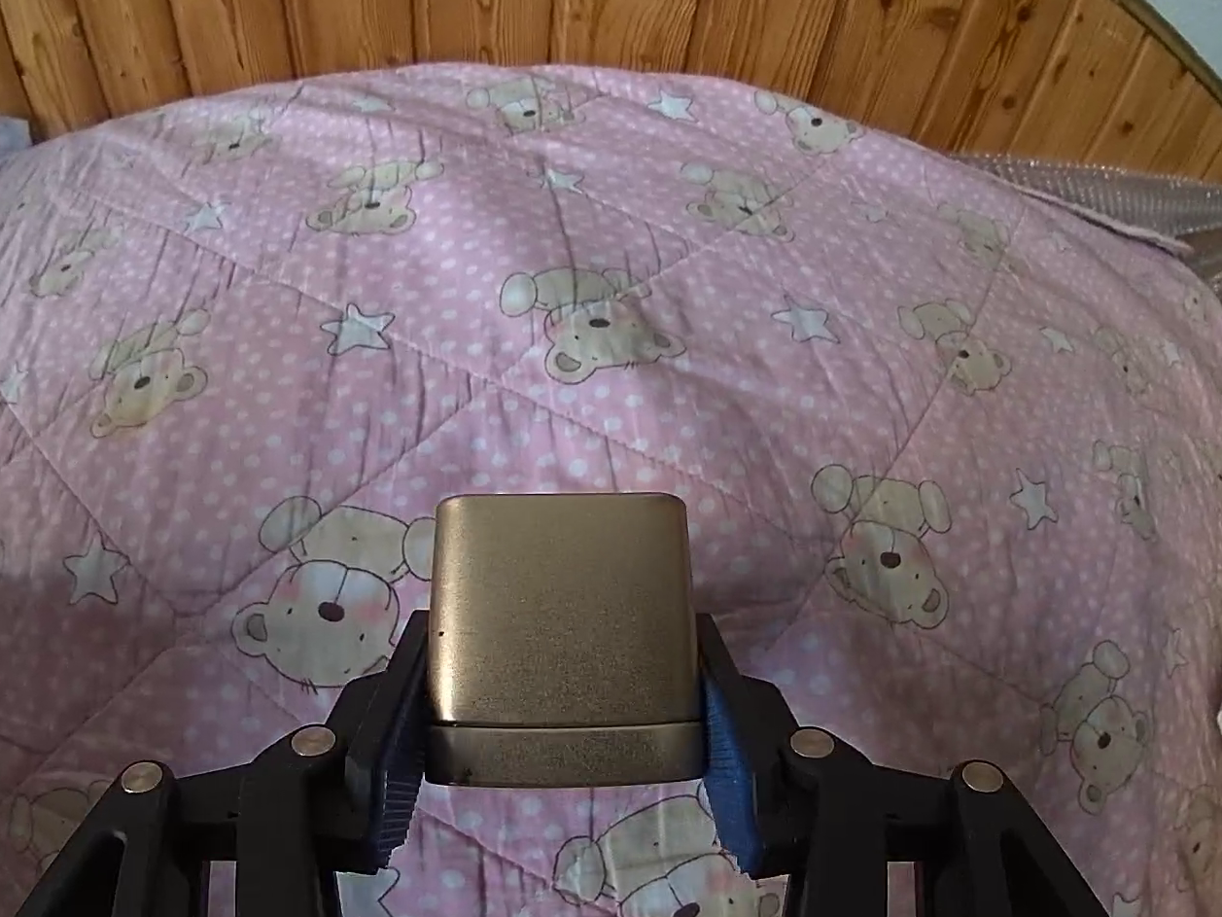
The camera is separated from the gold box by 10.2 centimeters.
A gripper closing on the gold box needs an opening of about 4.7 centimeters.
